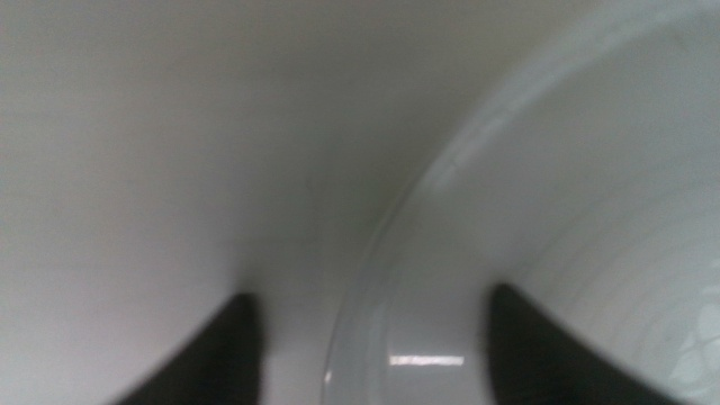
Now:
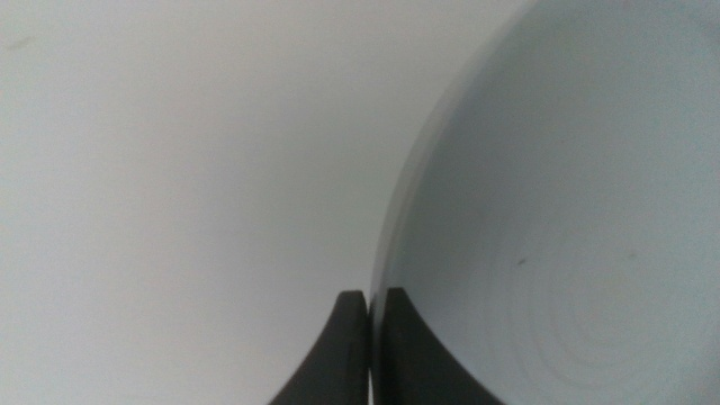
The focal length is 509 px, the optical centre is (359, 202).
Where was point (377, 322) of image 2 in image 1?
moved
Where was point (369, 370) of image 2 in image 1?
on the gripper
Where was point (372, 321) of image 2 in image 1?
moved
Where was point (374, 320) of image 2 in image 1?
moved
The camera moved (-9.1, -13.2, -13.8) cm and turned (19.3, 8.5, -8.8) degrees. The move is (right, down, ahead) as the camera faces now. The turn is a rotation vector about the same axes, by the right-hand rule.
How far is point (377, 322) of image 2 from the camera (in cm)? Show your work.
Match in image 1: it moved, so can't triangulate
Depth by eye: about 12.4 cm
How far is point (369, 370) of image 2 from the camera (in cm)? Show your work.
Match in image 1: it moves with the camera, so can't triangulate
Depth by eye: about 10.7 cm
